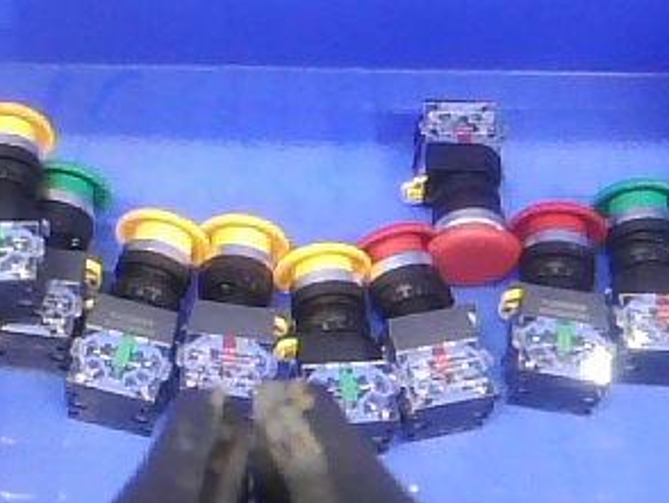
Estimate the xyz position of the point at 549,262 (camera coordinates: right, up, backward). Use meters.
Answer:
(0.083, -0.004, -0.442)

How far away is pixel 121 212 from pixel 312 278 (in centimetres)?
9.4

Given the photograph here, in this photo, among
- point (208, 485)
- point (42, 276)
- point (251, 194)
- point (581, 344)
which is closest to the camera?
point (208, 485)

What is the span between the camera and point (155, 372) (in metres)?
0.395

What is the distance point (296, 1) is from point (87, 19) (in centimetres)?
9.4

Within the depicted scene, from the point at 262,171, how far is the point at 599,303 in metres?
0.152

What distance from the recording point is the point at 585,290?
1.438 feet

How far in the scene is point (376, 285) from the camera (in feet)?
1.417

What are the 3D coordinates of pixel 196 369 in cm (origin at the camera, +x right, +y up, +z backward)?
(-4.9, -4.2, -39.8)

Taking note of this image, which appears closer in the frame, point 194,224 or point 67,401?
point 67,401

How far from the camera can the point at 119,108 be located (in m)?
0.498

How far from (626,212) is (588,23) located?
0.338 ft

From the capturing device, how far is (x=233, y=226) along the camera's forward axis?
432 millimetres

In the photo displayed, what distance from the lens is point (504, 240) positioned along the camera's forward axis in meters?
0.442

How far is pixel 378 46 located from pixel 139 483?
16.97 inches

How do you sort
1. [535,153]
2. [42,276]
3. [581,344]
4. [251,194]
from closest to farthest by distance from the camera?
[42,276] < [581,344] < [251,194] < [535,153]

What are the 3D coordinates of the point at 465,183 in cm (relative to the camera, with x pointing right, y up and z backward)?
(5.3, 2.8, -46.0)

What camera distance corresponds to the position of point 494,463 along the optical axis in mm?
420

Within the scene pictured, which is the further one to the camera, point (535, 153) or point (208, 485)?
point (535, 153)

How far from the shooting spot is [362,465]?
101mm

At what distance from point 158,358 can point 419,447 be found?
103mm

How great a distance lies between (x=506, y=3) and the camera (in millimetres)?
498

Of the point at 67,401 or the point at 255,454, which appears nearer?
the point at 255,454
